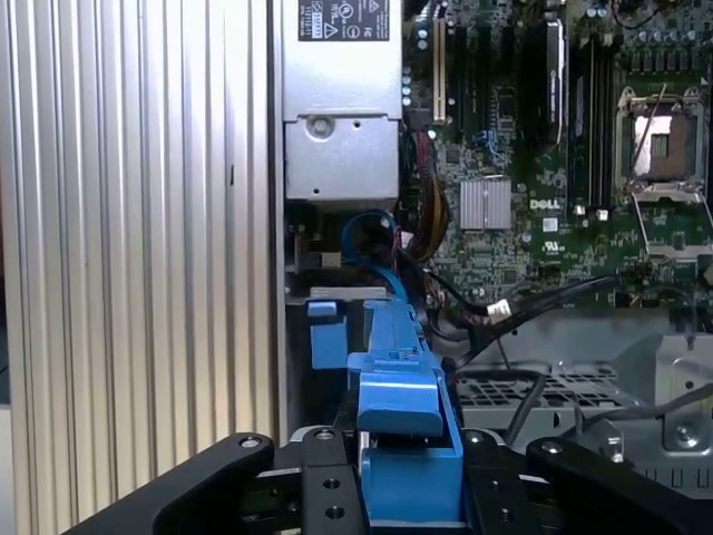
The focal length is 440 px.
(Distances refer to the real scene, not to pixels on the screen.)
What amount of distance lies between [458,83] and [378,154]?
0.601 ft

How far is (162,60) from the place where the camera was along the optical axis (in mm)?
402

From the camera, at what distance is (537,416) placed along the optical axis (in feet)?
1.048

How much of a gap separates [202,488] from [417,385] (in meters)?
0.053

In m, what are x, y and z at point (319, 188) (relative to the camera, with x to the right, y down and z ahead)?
(-0.021, -0.046, 0.245)

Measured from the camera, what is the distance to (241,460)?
0.322 feet

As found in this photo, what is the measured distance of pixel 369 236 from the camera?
33.1cm

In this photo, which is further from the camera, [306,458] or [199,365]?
[199,365]

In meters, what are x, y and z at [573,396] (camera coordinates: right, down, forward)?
(0.169, 0.097, 0.341)

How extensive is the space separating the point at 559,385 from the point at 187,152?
0.390 metres

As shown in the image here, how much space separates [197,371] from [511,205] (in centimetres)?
32.7

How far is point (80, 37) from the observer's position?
40.0 centimetres

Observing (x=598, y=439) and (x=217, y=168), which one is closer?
(x=598, y=439)

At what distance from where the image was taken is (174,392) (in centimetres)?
41.7

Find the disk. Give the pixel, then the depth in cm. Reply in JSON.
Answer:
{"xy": [401, 395], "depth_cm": 10.7}

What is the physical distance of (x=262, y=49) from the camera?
15.87 inches

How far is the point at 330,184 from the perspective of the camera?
0.244 meters

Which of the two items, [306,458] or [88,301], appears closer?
[306,458]
